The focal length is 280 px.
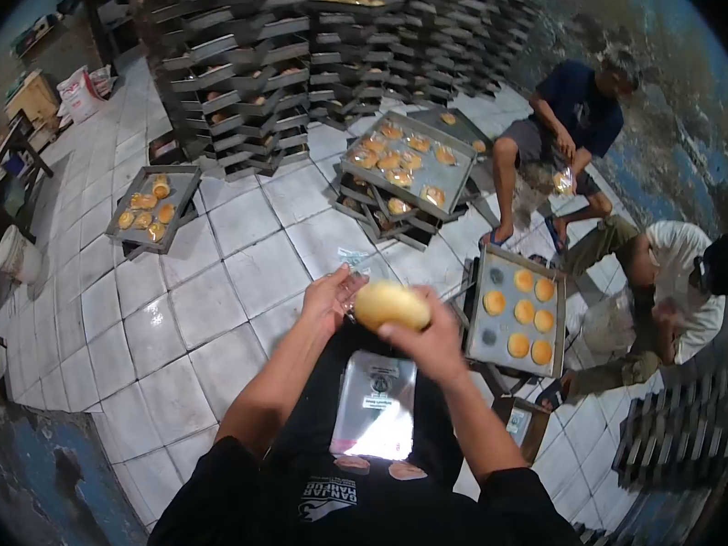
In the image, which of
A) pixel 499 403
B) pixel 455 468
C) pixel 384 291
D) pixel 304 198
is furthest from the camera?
pixel 304 198

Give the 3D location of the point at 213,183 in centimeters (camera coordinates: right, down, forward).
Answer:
(-75.7, -45.4, 122.0)

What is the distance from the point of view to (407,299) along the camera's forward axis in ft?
1.052

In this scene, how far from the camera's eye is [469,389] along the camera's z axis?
1.112ft

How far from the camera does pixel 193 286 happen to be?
3.421ft

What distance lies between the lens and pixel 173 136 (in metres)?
1.250

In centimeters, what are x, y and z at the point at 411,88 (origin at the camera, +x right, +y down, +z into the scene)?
(33.8, -126.0, 160.0)

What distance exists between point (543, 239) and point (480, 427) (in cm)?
140.4

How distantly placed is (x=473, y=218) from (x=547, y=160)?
49.7cm

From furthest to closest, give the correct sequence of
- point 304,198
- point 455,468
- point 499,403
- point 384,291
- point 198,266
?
point 304,198 > point 198,266 > point 499,403 > point 455,468 > point 384,291

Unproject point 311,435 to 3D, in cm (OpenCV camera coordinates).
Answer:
(-8.5, 26.8, 40.3)

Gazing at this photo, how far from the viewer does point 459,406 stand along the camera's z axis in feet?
1.138

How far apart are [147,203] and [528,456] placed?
2.026 meters

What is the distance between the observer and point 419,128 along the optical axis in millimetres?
1230

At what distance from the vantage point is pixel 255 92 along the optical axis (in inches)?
34.08

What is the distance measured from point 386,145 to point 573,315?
1.264 metres

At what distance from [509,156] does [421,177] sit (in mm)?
403

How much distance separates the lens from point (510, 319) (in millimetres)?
969

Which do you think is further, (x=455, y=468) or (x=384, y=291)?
(x=455, y=468)

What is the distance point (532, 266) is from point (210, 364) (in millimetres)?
1401

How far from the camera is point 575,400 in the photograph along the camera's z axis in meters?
0.939

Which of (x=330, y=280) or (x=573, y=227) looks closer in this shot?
(x=330, y=280)
